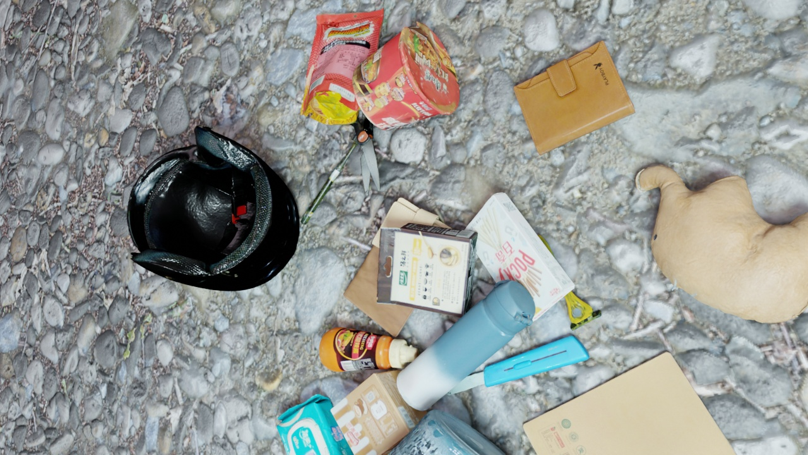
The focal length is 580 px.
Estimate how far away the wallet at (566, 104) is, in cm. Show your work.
Edge pixels: (524, 119), (619, 76)
Actual span parallel to the image plane ≈ 13.8 cm
Apparent span = √((619 - 524)² + (119 - 76)²) = 104 px
Distance from the camera = focal length · actual span / apparent span = 580 · 13.8 / 104 = 77.0 cm
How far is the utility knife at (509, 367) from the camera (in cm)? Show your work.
Edge pixels: (450, 391), (587, 351)
Actual span parallel to the image plane ≈ 18.9 cm
Apparent span = √((587 - 450)² + (391 - 351)²) = 143 px
Distance from the camera = focal length · actual span / apparent span = 580 · 18.9 / 143 = 76.7 cm
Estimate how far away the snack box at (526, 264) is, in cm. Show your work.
Edge pixels: (480, 209), (552, 306)
Actual span parallel to the image plane ≈ 15.9 cm
Apparent span = √((552 - 480)² + (306 - 209)²) = 121 px
Distance from the camera = focal length · actual span / apparent span = 580 · 15.9 / 121 = 76.2 cm
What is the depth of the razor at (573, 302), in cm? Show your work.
Edge pixels: (539, 234), (573, 330)
Actual span parallel to the image plane ≈ 13.1 cm
Apparent span = √((573 - 539)² + (330 - 234)²) = 102 px
Distance from the camera = focal length · actual span / apparent span = 580 · 13.1 / 102 = 74.5 cm
